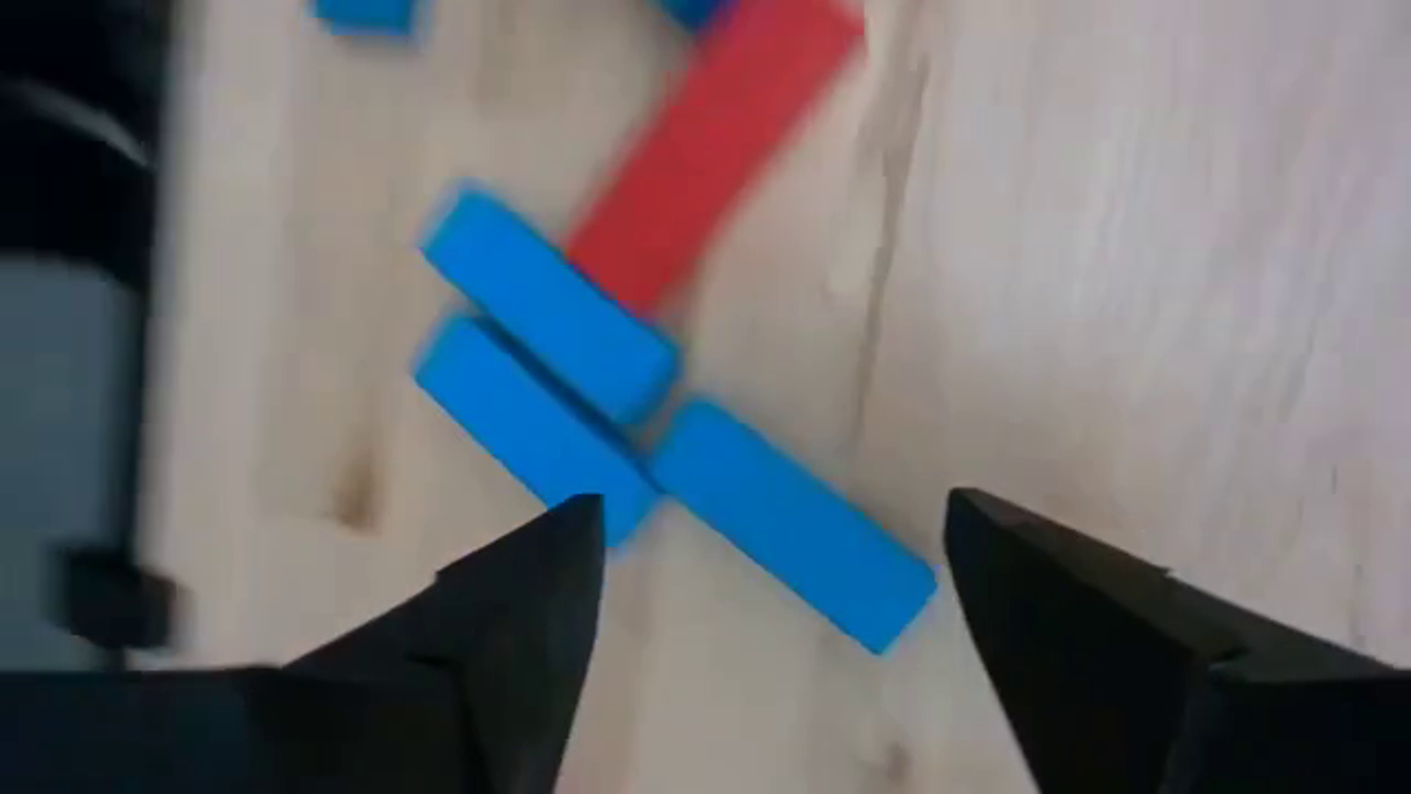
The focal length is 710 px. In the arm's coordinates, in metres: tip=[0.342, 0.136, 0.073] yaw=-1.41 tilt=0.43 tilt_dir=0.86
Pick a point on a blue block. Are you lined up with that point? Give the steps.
Blue block: at (733, 477)
Spot straight below the gripper: (833, 466)
Gap right in the picture ~ -0.023 m
Gap up in the picture ~ -0.002 m
Picture right, in the arm's axes = (cos(yaw), sin(yaw)) = (cos(-1.41), sin(-1.41)) = (0.160, -0.987)
Picture up, in the arm's axes = (-sin(yaw), cos(yaw)) = (0.987, 0.160)
Move = gap right * picture right + gap up * picture up = -0.023 * (0.160, -0.987) + (-0.002) * (0.987, 0.160) = (-0.006, 0.022) m
Goal = tip + move = (0.342, 0.136) + (-0.006, 0.022) = (0.336, 0.158) m
Length of the move = sqrt((-0.006)**2 + 0.022**2) = 0.023 m
Lined up (within 0.02 m)? 0.023 >= 0.02, so no
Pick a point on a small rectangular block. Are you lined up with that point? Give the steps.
Small rectangular block: at (600, 349)
Spot straight below the gripper: (833, 466)
Gap right in the picture ~ -0.057 m
Gap up in the picture ~ 0.029 m
Picture right, in the arm's axes = (cos(yaw), sin(yaw)) = (cos(-1.41), sin(-1.41)) = (0.160, -0.987)
Picture up, in the arm's axes = (-sin(yaw), cos(yaw)) = (0.987, 0.160)
Move = gap right * picture right + gap up * picture up = -0.057 * (0.160, -0.987) + 0.029 * (0.987, 0.160) = (0.020, 0.061) m
Goal = tip + move = (0.342, 0.136) + (0.020, 0.061) = (0.362, 0.197) m
Length of the move = sqrt(0.020**2 + 0.061**2) = 0.064 m
Lined up (within 0.02 m)? 0.064 >= 0.02, so no
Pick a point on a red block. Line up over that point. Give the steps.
Red block: at (777, 47)
Spot straight below the gripper: (833, 466)
Gap right in the picture ~ -0.012 m
Gap up in the picture ~ 0.098 m
Picture right, in the arm's axes = (cos(yaw), sin(yaw)) = (cos(-1.41), sin(-1.41)) = (0.160, -0.987)
Picture up, in the arm's axes = (-sin(yaw), cos(yaw)) = (0.987, 0.160)
Move = gap right * picture right + gap up * picture up = -0.012 * (0.160, -0.987) + 0.098 * (0.987, 0.160) = (0.095, 0.028) m
Goal = tip + move = (0.342, 0.136) + (0.095, 0.028) = (0.437, 0.164) m
Length of the move = sqrt(0.095**2 + 0.028**2) = 0.099 m
Lined up already (within 0.02 m)? 0.099 >= 0.02, so no
